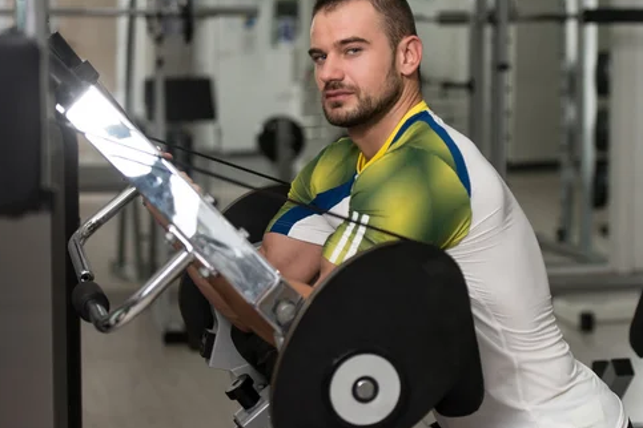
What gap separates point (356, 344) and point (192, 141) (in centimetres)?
388

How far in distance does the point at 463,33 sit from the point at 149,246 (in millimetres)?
1939

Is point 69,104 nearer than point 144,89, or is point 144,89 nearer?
point 69,104

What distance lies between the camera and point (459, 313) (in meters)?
1.28

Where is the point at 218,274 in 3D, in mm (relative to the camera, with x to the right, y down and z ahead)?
(-116, 68, 1238)

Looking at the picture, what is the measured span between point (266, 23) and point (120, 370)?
2080mm

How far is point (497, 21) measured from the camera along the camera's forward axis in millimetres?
4223

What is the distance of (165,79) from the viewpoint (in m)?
4.78

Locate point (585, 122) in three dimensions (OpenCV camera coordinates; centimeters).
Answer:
(126, -44, 521)

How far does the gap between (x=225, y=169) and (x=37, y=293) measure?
344cm

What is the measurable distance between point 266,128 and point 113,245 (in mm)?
1276

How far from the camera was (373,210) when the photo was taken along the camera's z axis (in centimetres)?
133

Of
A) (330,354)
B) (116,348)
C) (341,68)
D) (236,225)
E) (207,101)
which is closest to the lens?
(330,354)

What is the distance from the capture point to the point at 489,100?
4.60 m

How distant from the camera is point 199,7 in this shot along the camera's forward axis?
478 cm

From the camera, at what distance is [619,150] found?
5.12 meters

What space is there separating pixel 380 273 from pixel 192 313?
0.54m

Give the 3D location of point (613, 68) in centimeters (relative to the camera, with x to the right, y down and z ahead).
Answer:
(136, -68, 508)

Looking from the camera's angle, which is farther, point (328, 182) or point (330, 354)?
point (328, 182)

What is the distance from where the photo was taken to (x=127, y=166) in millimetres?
1283

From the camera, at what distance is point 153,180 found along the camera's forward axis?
1.27 meters

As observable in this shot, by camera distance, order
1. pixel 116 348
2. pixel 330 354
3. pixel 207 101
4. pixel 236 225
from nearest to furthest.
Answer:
pixel 330 354, pixel 236 225, pixel 116 348, pixel 207 101

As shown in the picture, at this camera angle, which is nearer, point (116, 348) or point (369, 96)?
point (369, 96)
